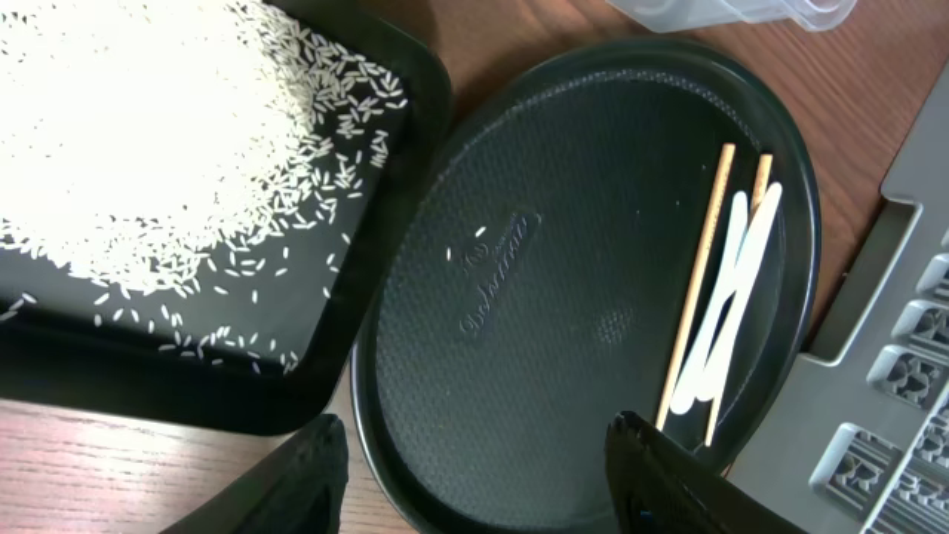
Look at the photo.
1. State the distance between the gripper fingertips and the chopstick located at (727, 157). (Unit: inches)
12.1 inches
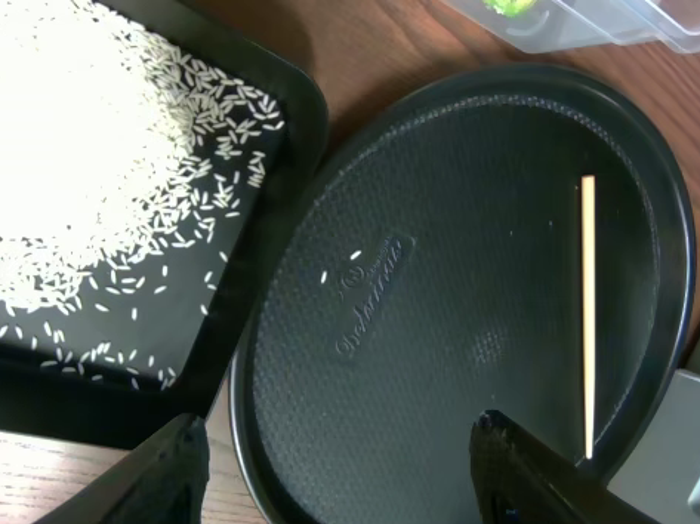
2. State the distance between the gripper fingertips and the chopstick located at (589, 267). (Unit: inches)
12.4 inches
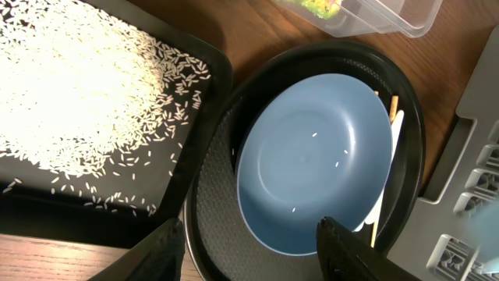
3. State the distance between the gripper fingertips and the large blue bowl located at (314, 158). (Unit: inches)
9.3 inches
